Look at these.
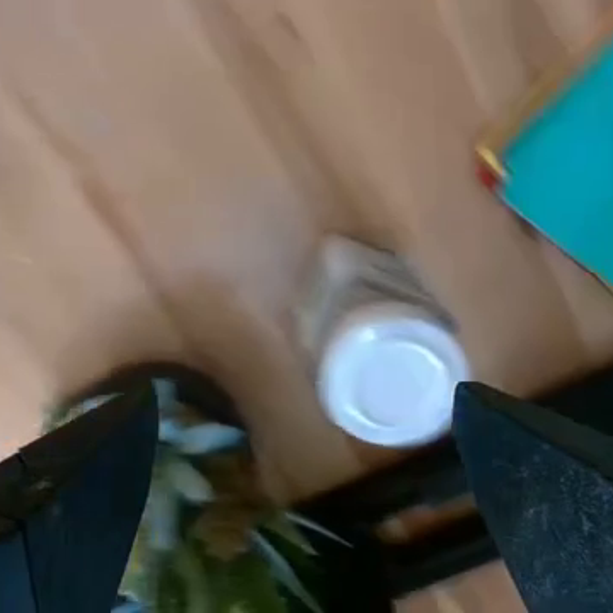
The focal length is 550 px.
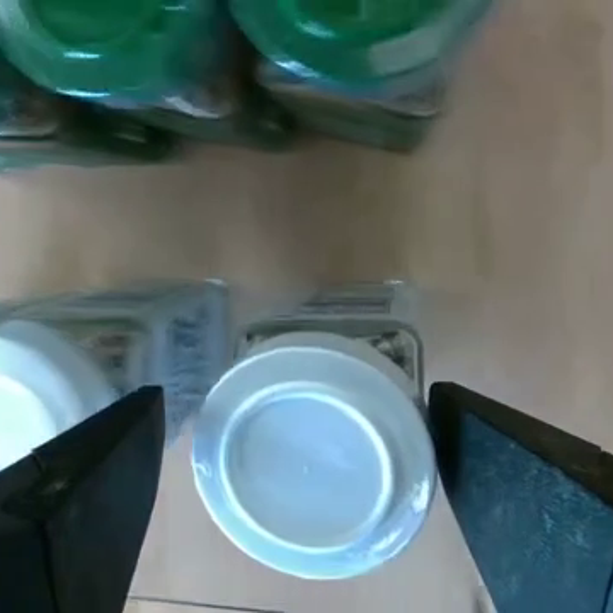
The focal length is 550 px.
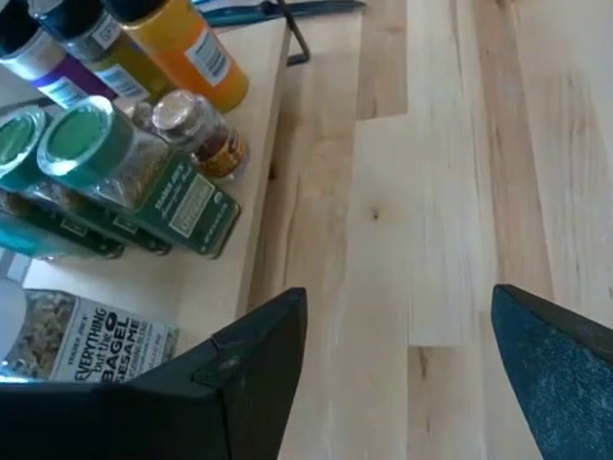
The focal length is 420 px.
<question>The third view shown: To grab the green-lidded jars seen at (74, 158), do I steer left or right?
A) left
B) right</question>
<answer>A) left</answer>
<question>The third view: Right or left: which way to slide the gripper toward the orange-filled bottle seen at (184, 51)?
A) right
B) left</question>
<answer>B) left</answer>
